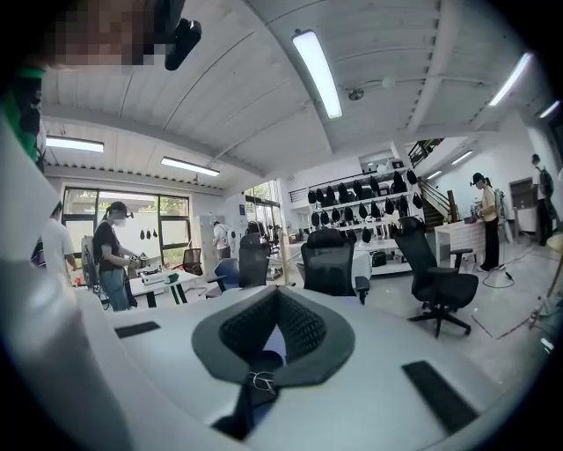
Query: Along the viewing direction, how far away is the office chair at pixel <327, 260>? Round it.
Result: 1.19 m
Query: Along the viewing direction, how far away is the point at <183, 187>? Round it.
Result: 3.36 m
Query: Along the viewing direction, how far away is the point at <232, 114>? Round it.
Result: 1.58 m
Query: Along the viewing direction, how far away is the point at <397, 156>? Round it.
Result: 2.10 m
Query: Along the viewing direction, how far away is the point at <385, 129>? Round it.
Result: 2.01 m
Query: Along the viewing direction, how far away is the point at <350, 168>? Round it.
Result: 7.00 m
